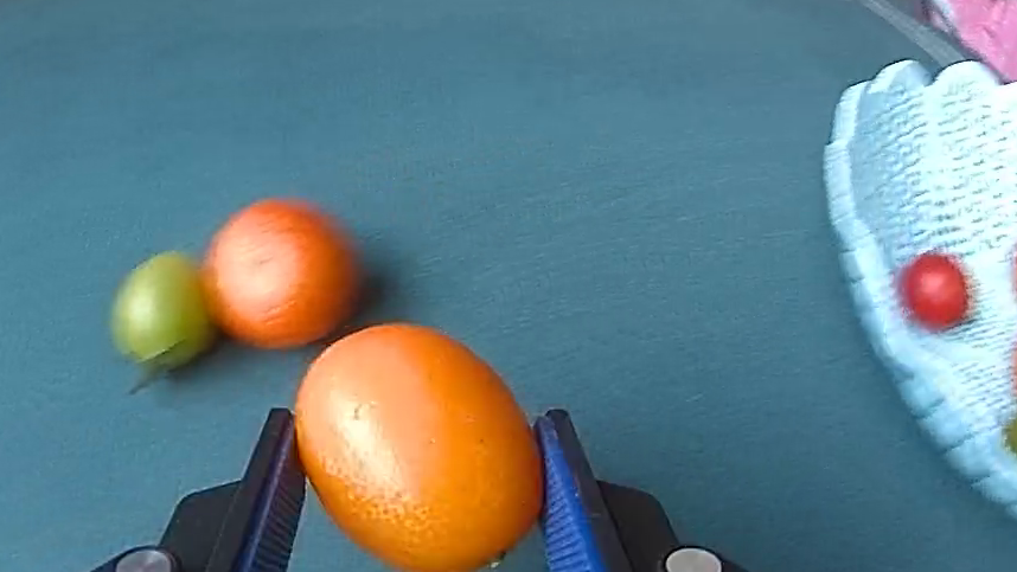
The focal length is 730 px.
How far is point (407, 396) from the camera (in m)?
0.10
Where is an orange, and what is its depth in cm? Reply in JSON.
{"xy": [417, 448], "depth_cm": 10.1}
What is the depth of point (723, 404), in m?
0.19
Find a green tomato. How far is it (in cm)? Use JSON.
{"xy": [160, 314], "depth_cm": 17.8}
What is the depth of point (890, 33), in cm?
36.4
